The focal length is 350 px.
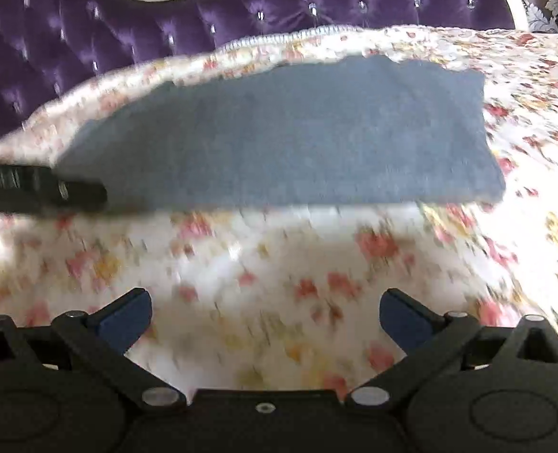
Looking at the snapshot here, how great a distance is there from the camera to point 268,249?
7.56 inches

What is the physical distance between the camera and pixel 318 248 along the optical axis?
186mm

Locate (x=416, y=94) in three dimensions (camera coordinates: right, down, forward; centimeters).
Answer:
(12.0, -11.3, 27.7)

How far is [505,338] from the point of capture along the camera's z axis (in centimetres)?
7.4

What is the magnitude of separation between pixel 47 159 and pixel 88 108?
0.169 m

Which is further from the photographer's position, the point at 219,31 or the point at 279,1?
the point at 219,31

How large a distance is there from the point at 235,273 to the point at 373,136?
143 millimetres

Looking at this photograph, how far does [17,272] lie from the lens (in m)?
0.225

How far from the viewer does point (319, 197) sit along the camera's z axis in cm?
21.1

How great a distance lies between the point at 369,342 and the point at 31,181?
0.521 ft

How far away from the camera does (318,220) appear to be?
0.660 feet

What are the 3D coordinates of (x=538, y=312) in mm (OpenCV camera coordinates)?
(132, 45, 142)

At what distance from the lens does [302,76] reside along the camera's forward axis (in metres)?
0.364

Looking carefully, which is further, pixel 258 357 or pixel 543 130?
pixel 543 130

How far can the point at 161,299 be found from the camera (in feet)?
0.594

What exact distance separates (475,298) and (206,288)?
0.133 m

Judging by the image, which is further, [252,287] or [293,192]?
[293,192]
